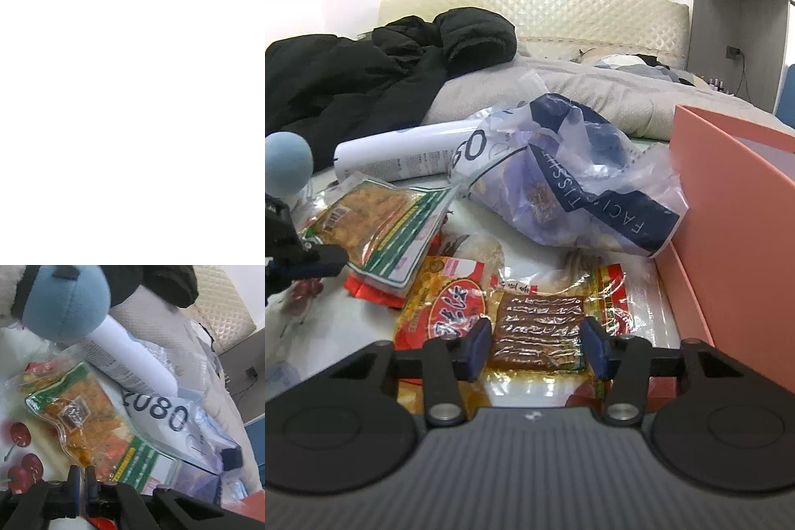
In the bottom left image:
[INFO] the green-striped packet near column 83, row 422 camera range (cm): 18
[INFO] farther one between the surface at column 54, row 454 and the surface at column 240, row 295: surface at column 240, row 295
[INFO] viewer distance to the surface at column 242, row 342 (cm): 180
